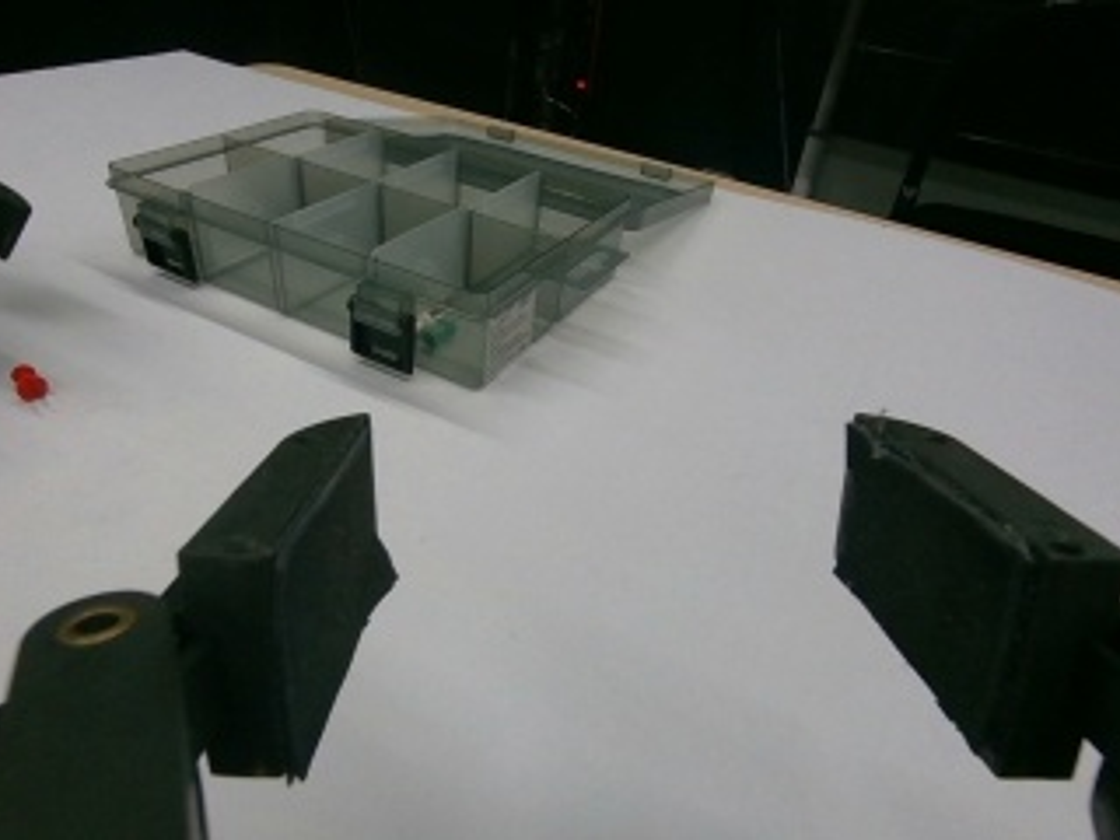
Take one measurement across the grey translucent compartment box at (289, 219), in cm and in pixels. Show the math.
Real size ≈ 21.6 cm
Edge pixels: (110, 184), (604, 282)
Apparent size = √((604 − 110)² + (282 − 184)²) = 504 px
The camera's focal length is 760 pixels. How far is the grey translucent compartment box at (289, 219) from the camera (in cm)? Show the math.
Distance = focal length × real size / apparent size = 760 × 21.6 / 504 = 32.6 cm
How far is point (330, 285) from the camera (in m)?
0.294
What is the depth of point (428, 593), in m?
0.208
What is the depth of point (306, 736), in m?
0.071
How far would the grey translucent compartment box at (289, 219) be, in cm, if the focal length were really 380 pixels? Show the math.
Distance = focal length × real size / apparent size = 380 × 21.6 / 504 = 16.3 cm
